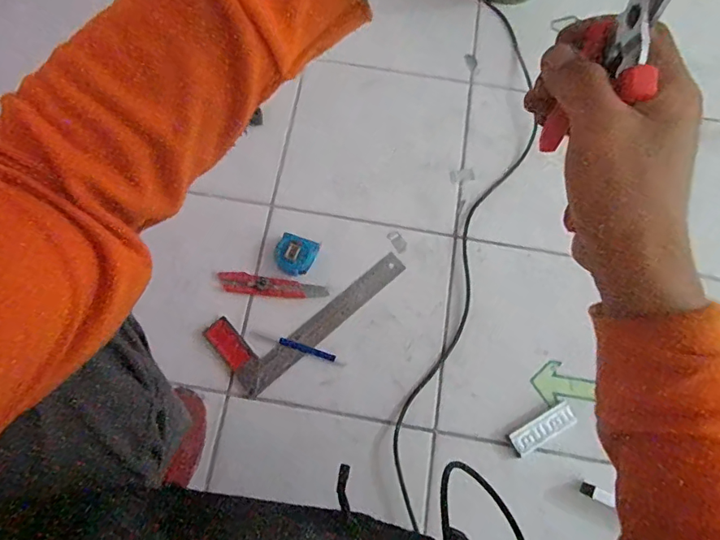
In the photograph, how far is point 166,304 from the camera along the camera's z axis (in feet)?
2.225

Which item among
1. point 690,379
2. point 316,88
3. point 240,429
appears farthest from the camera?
point 316,88

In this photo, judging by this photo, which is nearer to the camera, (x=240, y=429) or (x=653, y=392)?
(x=653, y=392)

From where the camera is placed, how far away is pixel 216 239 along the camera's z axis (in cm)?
72.6

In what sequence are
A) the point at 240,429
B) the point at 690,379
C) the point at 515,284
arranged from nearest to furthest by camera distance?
the point at 690,379 < the point at 240,429 < the point at 515,284

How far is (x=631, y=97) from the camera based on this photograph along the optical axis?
233mm

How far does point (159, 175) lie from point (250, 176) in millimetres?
521

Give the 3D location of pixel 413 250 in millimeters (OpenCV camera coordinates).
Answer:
(83, -31, 762)

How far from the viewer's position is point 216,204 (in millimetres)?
735

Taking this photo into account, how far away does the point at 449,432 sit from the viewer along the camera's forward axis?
0.689 metres

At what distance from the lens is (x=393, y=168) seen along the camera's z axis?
0.811 metres

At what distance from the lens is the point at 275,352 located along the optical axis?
2.286 ft

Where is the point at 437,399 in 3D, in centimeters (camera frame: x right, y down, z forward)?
(11.1, 18.8, 70.1)

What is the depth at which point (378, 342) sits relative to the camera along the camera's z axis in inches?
28.09

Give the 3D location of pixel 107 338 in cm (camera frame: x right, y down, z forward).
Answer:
(-15.3, 4.2, 28.4)

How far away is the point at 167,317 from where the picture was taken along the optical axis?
676 mm

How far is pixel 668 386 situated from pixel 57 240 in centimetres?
31.5

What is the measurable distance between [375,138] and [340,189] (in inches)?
4.38

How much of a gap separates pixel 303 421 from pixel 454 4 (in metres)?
0.751

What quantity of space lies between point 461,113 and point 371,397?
1.678ft

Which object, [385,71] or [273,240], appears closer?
[273,240]

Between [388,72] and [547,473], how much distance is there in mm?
689

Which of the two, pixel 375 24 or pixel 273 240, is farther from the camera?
pixel 375 24
